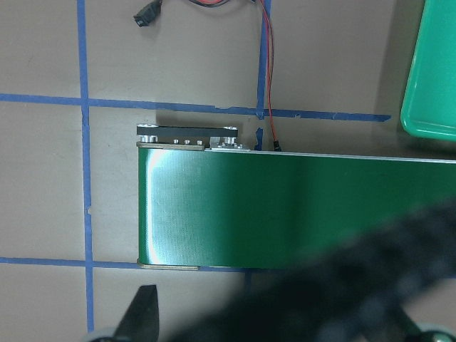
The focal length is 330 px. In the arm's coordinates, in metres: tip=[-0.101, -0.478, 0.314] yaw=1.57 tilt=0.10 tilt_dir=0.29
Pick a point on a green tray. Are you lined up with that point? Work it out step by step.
Green tray: at (428, 115)
Spot straight below the gripper: (234, 179)
Offset right in the picture ≈ 0.281 m
Offset up in the picture ≈ 0.069 m
Picture right, in the arm's axes = (cos(yaw), sin(yaw)) = (cos(1.57), sin(1.57)) = (0.001, 1.000)
Picture up, in the arm's axes = (-sin(yaw), cos(yaw)) = (-1.000, 0.001)
Move = offset right × picture right + offset up × picture up = 0.281 × (0.001, 1.000) + 0.069 × (-1.000, 0.001) = (-0.069, 0.281) m
New position = tip + move = (-0.101, -0.478) + (-0.069, 0.281) = (-0.170, -0.197) m
Length of the move = √((-0.069)² + 0.281²) = 0.289 m
Lined up (within 0.02 m)? 0.289 ≥ 0.02, so no
